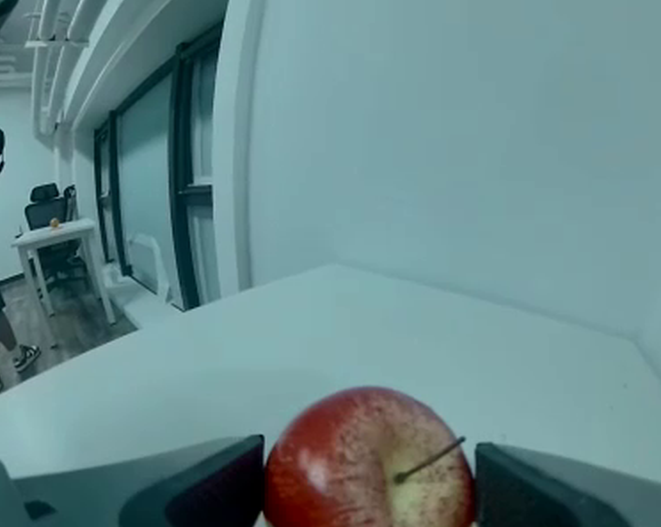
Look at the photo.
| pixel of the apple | [366, 490] |
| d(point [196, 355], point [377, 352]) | 18.9 cm. |
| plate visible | No. |
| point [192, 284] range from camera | 169.5 cm. |
